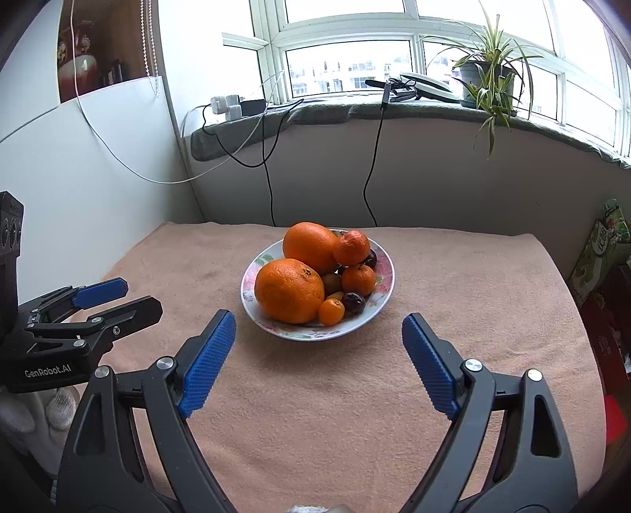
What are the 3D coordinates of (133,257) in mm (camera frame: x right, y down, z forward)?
(-404, 18, 424)

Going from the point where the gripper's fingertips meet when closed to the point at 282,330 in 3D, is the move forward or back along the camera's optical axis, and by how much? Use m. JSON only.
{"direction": "forward", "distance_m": 0.095}

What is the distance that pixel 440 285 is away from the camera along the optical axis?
0.894 ft

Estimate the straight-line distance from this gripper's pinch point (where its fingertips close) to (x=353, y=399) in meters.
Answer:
0.11

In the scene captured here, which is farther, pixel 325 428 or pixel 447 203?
pixel 447 203

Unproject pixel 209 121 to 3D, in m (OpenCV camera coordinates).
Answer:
(-0.298, -0.353, 0.555)

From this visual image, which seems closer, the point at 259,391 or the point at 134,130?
the point at 259,391

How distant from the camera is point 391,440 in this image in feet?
0.47

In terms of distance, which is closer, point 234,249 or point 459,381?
point 459,381

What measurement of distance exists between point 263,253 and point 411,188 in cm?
32.8

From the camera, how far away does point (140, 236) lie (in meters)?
0.47

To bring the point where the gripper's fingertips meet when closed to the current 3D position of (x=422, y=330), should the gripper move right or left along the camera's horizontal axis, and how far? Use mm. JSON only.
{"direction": "right", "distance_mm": 44}

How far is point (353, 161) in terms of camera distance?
0.47 m

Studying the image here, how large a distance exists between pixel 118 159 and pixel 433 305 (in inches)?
25.03

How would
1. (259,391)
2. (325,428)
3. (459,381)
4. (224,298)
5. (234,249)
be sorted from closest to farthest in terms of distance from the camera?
(459,381), (325,428), (259,391), (224,298), (234,249)

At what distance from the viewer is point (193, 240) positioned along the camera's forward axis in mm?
440

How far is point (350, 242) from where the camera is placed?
247 millimetres

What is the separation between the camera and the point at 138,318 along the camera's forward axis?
11.7cm

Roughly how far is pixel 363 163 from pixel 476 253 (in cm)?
27.8

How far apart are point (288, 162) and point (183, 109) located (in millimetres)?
372

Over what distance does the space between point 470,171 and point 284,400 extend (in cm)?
50.3

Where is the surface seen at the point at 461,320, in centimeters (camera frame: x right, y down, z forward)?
(15.9, 7.8, 22.6)

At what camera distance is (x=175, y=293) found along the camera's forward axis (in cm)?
32.4

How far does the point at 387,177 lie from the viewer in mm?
465

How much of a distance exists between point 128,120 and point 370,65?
3.597ft

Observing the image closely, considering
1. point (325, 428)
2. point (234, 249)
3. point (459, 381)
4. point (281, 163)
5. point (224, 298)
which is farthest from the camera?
point (281, 163)

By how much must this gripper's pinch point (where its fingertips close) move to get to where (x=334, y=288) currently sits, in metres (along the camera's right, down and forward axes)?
(0.018, 0.006, 0.136)
